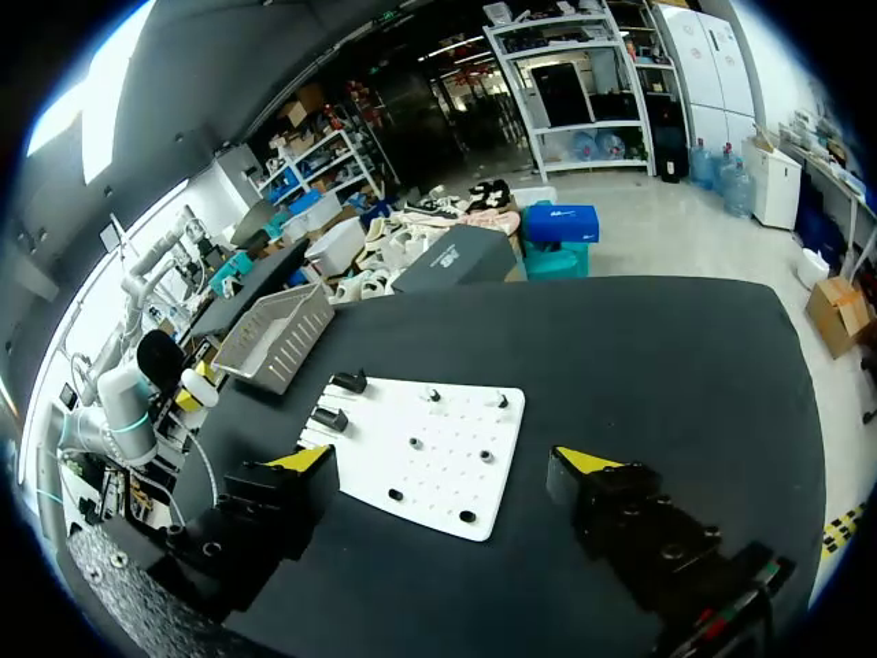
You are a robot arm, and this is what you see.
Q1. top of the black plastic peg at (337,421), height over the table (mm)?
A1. 40 millimetres

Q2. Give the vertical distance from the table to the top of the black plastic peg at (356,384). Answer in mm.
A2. 37 millimetres

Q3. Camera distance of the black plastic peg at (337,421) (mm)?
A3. 328 millimetres

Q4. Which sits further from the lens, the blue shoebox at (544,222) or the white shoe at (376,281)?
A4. The blue shoebox

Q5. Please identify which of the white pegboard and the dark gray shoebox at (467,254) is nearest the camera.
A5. The white pegboard

